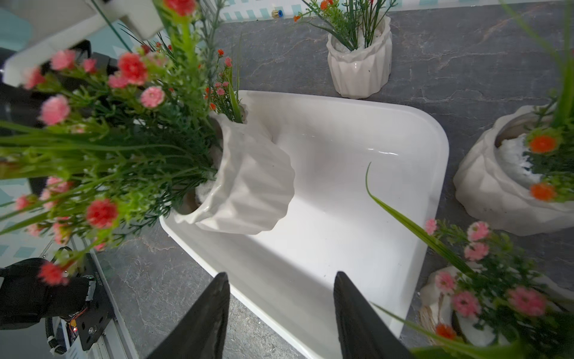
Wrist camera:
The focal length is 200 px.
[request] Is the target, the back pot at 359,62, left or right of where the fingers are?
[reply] Right
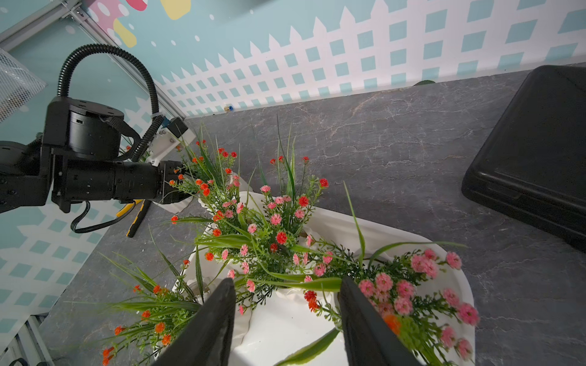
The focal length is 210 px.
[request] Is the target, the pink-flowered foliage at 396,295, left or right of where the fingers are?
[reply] Right
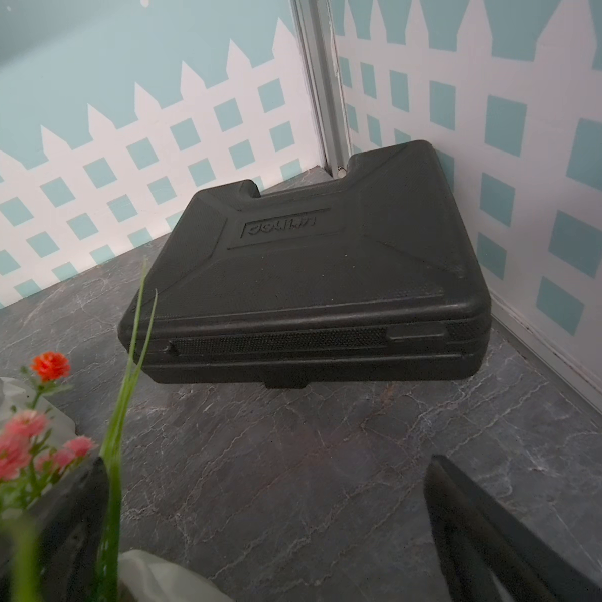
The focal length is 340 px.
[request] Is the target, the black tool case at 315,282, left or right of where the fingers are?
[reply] Right
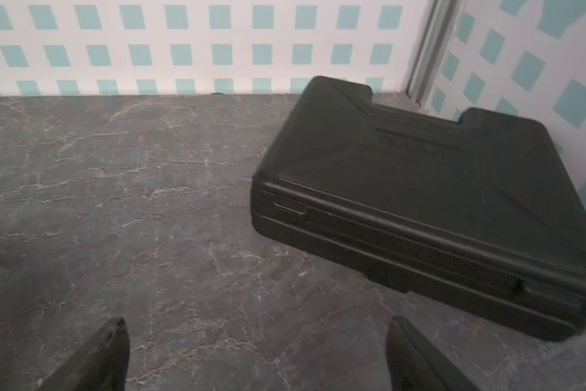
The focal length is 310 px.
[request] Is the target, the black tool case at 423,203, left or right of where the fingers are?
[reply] Right
